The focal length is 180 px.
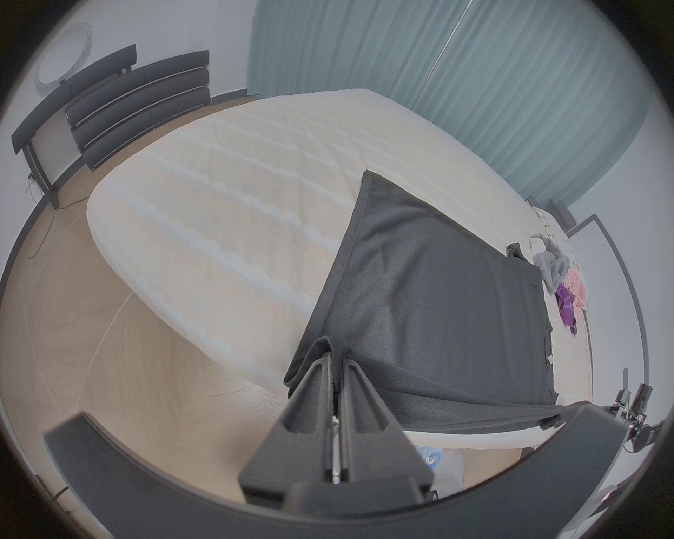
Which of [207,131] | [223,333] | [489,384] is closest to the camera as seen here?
[223,333]

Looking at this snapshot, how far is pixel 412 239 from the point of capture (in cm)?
24.9

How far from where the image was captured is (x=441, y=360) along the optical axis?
0.590ft

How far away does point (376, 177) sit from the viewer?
0.292 meters

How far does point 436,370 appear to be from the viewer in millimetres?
172

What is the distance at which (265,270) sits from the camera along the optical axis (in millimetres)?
174

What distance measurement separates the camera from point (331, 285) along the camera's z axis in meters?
0.186

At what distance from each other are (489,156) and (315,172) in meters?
1.688

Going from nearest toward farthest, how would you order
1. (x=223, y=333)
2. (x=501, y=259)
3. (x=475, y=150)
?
(x=223, y=333)
(x=501, y=259)
(x=475, y=150)

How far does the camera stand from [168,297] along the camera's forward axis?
0.141m

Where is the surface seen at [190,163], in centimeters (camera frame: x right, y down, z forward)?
(-22.2, -16.3, 20.8)

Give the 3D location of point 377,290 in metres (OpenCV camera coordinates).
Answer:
(0.045, 0.022, 0.195)

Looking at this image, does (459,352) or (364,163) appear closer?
(459,352)

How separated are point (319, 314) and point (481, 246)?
357 millimetres

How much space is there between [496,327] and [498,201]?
1.999 feet

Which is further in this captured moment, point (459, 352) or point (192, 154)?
point (192, 154)

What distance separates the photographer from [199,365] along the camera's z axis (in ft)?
1.400

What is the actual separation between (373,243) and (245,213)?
0.521ft

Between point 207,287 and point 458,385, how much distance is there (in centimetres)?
29.2

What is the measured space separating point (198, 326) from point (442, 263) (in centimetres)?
31.1

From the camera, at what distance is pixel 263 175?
0.233 metres

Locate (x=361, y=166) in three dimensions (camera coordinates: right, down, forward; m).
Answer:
(0.047, -0.190, 0.309)
